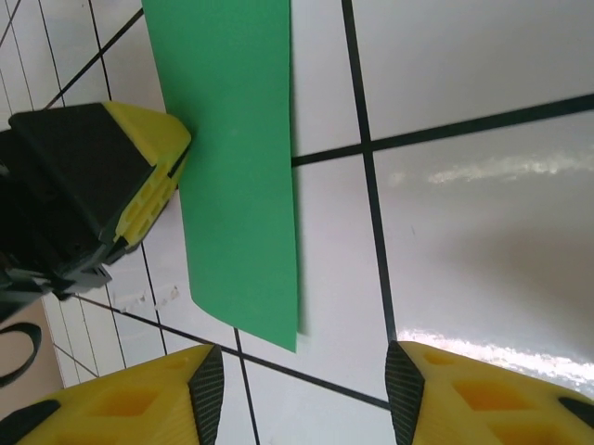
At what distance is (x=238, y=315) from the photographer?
201 mm

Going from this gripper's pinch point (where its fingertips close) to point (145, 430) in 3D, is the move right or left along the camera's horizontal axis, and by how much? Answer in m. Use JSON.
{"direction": "left", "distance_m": 0.025}

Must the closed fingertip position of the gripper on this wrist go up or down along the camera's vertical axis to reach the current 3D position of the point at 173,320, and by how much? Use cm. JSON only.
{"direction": "down", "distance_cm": 3.3}

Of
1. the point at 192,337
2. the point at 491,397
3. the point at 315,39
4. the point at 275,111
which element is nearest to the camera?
the point at 491,397

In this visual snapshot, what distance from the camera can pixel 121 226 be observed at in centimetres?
16.1

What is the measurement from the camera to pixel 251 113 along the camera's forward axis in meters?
0.16

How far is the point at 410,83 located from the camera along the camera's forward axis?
0.11 meters

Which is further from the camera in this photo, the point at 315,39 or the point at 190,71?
the point at 190,71

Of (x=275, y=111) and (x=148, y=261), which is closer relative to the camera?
(x=275, y=111)

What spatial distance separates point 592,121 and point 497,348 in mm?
67

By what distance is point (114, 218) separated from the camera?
0.15 metres

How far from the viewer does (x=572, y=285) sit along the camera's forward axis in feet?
0.31

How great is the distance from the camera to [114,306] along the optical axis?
1.116ft

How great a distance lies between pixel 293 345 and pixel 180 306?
107mm

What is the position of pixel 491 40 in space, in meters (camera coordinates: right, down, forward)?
(0.051, -0.049, 0.095)

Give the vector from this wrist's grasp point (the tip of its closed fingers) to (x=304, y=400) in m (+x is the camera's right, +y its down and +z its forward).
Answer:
(0.002, 0.051, 0.086)

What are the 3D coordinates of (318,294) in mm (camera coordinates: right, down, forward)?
(9, 29, 157)

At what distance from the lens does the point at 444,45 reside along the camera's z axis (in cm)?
10.3

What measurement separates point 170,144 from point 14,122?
0.192 ft

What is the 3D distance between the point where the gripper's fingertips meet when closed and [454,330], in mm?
56

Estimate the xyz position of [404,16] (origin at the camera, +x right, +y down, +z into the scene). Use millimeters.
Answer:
(32, -63, 109)

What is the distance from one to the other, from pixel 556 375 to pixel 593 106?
0.07 metres

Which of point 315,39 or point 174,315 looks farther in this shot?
point 174,315

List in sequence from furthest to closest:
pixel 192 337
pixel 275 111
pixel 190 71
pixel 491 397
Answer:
pixel 192 337 → pixel 190 71 → pixel 275 111 → pixel 491 397

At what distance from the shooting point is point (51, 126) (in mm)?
145

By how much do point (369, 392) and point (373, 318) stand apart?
3.4cm
